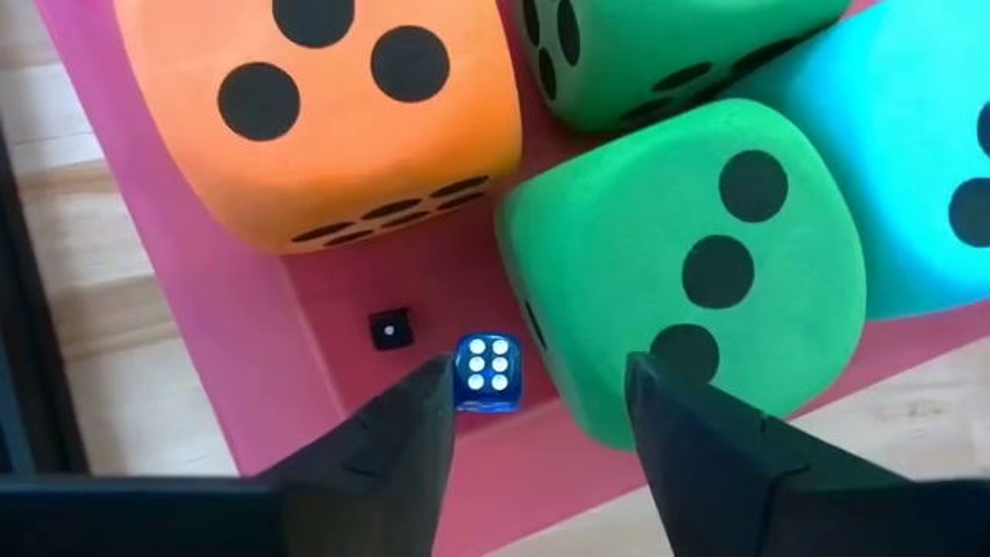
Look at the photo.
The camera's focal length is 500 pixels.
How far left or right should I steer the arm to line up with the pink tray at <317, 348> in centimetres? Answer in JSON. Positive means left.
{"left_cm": 7.9}
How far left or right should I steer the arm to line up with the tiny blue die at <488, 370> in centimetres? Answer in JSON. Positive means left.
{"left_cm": 1.3}
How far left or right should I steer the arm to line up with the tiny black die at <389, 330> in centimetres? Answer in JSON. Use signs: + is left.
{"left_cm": 5.1}
